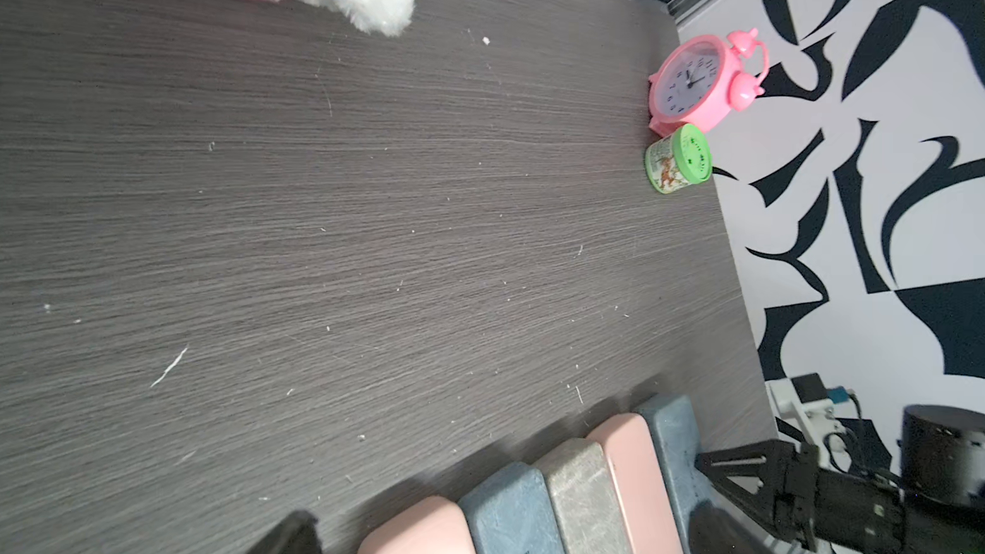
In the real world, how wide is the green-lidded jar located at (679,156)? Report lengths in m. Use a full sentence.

For the green-lidded jar located at (679,156), the width is 0.078 m.

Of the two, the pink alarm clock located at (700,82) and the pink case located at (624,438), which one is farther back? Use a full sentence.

Seen from the camera, of the pink alarm clock located at (700,82) and the pink case located at (624,438) the further one is the pink alarm clock.

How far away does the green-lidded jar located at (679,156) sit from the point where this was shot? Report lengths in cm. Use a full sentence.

Looking through the camera, the green-lidded jar located at (679,156) is about 49.7 cm away.

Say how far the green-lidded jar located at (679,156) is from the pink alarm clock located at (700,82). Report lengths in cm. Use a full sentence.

Measured point to point, the green-lidded jar located at (679,156) and the pink alarm clock located at (700,82) are 9.2 cm apart.

